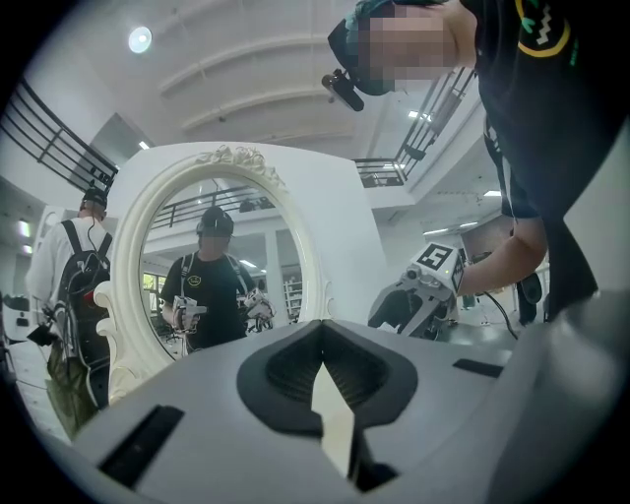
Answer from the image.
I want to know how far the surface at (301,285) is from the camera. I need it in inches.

19 inches.

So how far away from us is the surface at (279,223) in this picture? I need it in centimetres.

49 centimetres.

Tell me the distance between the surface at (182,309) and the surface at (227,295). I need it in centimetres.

12 centimetres.

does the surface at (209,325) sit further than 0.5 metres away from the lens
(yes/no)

No.

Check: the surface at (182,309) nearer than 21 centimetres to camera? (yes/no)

No.

